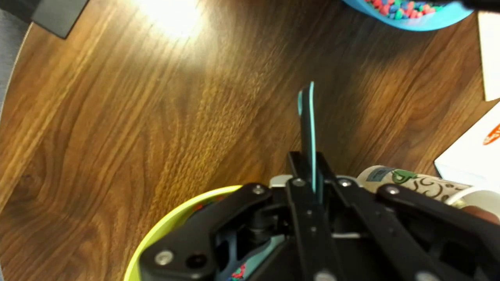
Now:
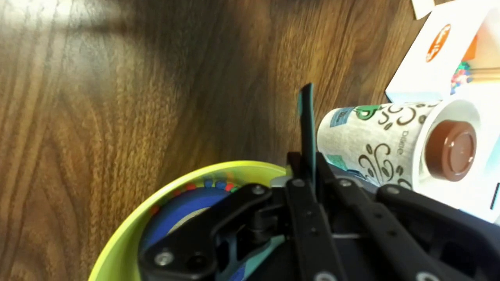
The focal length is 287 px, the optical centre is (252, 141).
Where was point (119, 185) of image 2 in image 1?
[179, 179]
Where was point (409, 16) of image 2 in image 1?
[478, 96]
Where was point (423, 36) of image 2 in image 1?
[487, 119]
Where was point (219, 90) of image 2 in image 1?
[275, 125]
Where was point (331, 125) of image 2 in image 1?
[367, 179]
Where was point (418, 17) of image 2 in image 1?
[488, 99]
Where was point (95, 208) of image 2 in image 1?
[158, 191]
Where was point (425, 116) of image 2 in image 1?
[447, 196]
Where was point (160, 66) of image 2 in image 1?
[234, 97]
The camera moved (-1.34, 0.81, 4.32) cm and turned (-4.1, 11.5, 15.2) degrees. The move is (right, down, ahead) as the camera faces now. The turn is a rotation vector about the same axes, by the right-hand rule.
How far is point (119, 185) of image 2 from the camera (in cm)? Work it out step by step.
Match in image 1: (179, 179)
Lens distortion: small
With the camera's turn undone = (179, 179) rotated by (4.1, -11.5, -15.2) degrees = (126, 187)
Shift in x = 126 − 119 = 7 px, too small to triangulate
Depth ≈ 20.9 cm
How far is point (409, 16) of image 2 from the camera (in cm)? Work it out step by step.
Match in image 1: (478, 96)
Lens distortion: small
With the camera's turn undone = (478, 96) rotated by (4.1, -11.5, -15.2) degrees = (381, 36)
Shift in x = 381 − 409 = -28 px
Pixels from centre = 381 − 252 = 129 px
Depth = (focal length × move right − pixels from centre × move ahead) / shift = (287 × (-1.34) − 129 × 4.32) / (-28) = (-384.58 − 557.28) / (-28) = -941.86 / (-28) = 33.6 cm
